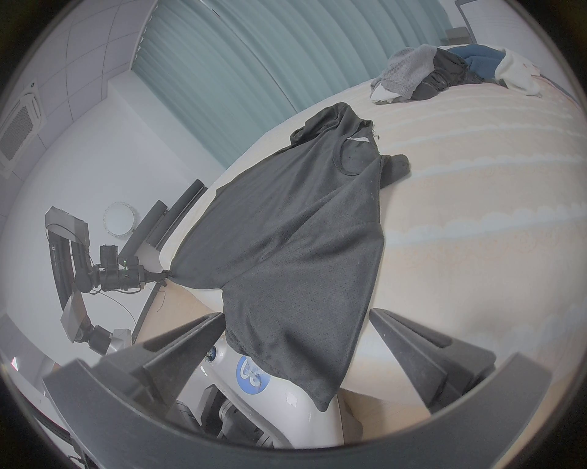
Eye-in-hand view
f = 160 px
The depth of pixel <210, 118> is 1662 millimeters.
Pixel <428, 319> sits 65 millimeters from the camera.
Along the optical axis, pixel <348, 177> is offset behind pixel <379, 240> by 73 millimeters.
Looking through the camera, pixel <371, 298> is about 93 millimeters away.
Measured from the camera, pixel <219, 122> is 1707 millimeters away.
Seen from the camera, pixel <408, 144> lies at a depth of 162 millimeters.
